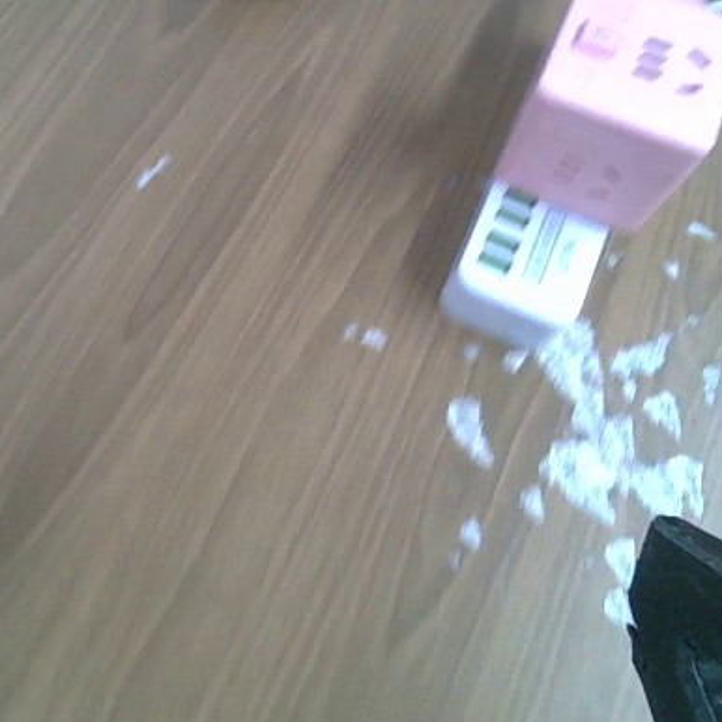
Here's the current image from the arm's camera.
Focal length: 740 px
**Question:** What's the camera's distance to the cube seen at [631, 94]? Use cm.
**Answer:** ~24.0 centimetres

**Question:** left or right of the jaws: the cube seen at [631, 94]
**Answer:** Right

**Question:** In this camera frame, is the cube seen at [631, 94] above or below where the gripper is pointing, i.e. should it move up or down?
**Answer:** Up

